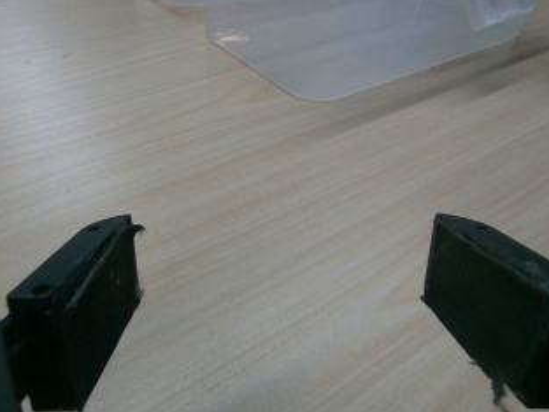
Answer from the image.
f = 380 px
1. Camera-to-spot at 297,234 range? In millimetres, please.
195
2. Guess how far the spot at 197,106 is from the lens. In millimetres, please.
277
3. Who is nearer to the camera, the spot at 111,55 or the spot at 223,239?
spot at 223,239
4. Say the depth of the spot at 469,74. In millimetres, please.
356
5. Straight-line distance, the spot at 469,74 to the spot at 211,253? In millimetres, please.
307
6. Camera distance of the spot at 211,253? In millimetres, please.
181
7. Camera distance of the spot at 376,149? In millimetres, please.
255
